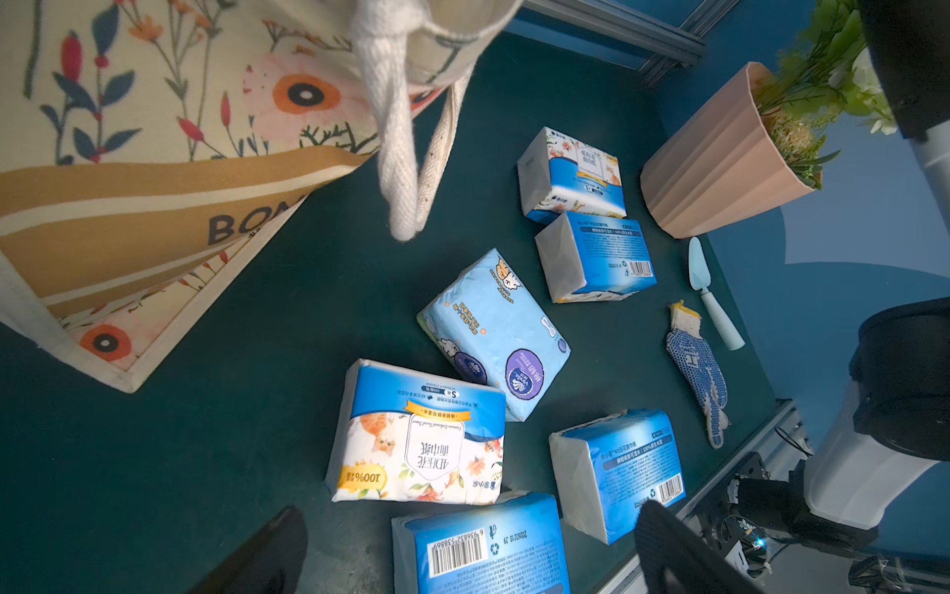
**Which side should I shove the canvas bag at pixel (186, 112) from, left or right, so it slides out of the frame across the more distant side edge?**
left

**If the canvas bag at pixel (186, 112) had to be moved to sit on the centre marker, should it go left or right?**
right

